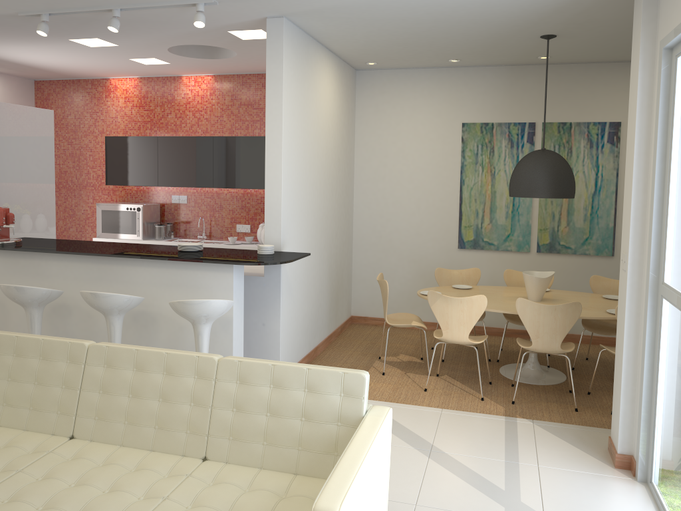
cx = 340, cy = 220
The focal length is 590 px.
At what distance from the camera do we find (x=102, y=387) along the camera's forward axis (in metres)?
3.15

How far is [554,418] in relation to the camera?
183 inches

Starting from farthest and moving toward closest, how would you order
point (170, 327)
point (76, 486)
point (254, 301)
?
point (254, 301) > point (170, 327) > point (76, 486)

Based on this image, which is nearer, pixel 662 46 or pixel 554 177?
pixel 662 46

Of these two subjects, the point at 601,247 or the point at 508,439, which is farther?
the point at 601,247

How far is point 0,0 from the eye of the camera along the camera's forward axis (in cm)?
463

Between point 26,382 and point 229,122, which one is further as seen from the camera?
point 229,122

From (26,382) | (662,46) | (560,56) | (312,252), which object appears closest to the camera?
(26,382)

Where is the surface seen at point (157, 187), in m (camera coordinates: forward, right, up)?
(8.18, -2.55, 0.45)

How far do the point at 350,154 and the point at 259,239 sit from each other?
1600 mm

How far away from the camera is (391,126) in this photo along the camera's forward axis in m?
7.24

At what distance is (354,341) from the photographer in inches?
264

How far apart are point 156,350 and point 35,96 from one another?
698cm

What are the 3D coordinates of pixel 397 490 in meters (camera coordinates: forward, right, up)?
(3.51, 0.34, -1.61)

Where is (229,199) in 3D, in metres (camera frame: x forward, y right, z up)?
(7.89, -1.49, 0.28)

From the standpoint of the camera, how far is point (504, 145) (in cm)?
688

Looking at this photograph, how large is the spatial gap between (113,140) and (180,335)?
4.19m

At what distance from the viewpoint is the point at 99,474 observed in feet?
9.08

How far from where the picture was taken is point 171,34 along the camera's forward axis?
567 centimetres

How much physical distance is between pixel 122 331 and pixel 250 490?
2.55 metres

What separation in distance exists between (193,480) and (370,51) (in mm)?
4738

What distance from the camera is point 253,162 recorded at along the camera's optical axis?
24.2ft

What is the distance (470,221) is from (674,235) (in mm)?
3726
